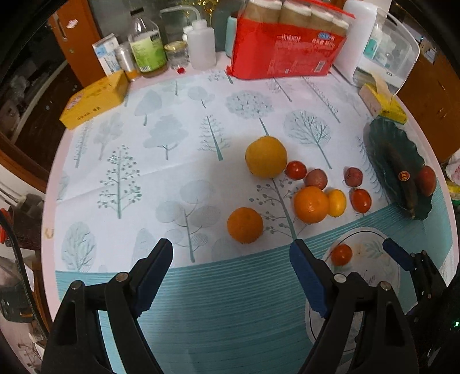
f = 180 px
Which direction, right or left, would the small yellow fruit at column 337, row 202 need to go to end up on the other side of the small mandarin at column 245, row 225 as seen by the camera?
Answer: left
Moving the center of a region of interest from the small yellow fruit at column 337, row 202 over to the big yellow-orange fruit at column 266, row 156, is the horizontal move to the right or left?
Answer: left
